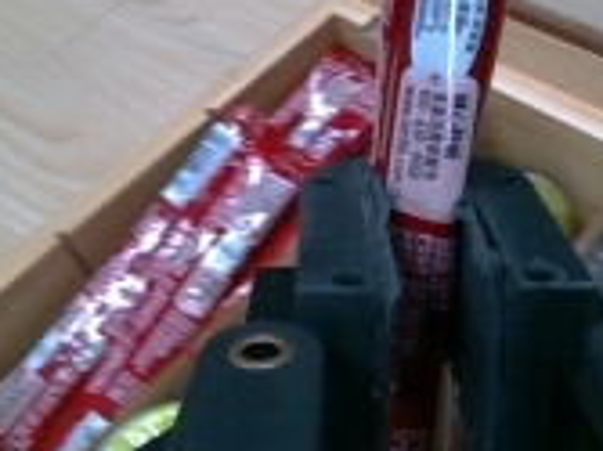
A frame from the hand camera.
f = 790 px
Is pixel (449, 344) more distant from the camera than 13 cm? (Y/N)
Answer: N
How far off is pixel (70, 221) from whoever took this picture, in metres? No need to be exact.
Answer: 0.27 m
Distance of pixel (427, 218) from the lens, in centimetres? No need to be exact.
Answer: 9 cm
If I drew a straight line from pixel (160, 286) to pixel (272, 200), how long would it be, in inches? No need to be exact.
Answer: 2 in
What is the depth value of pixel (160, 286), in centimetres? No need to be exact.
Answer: 27 cm
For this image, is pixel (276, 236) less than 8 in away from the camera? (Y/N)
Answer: N
